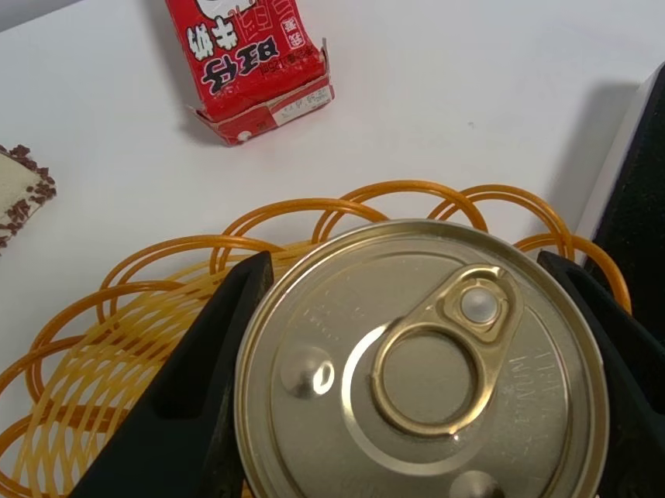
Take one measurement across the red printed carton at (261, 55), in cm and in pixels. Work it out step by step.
Actual size ~ 4.9 cm
Edges: (191, 75), (311, 42)
Size in pixels = sqrt((311 - 191)**2 + (75 - 42)**2) = 124 px
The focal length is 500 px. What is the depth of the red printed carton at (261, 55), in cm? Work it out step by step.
Distance = focal length * actual size / size in pixels = 500 * 4.9 / 124 = 19.8 cm
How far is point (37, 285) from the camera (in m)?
0.204
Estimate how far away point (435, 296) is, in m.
0.090
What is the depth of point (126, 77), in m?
0.229
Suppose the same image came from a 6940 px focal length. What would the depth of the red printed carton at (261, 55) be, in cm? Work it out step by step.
Distance = focal length * actual size / size in pixels = 6940 * 4.9 / 124 = 274.2 cm
